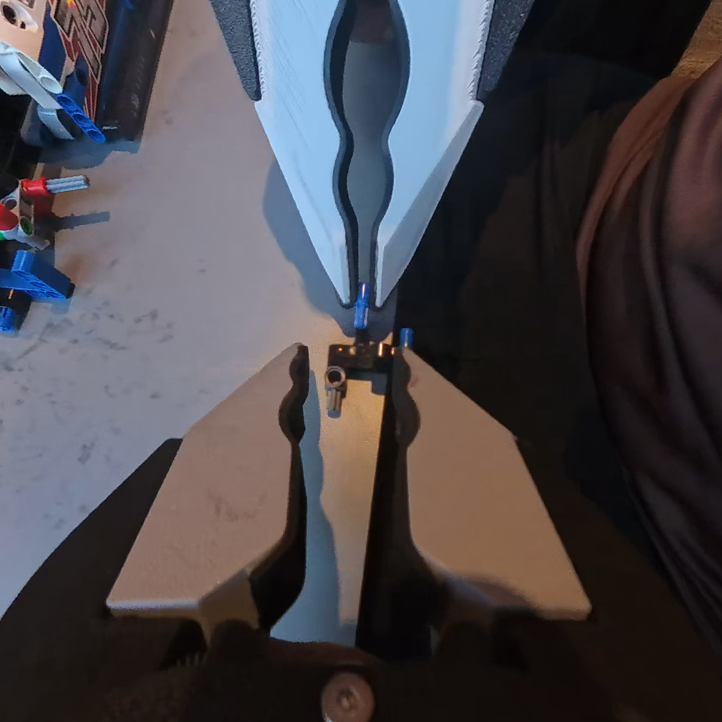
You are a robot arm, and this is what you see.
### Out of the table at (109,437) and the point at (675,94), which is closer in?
The table at (109,437).

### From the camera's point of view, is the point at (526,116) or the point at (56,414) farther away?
The point at (526,116).

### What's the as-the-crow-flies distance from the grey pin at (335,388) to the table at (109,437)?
Roughly 8.5 cm.

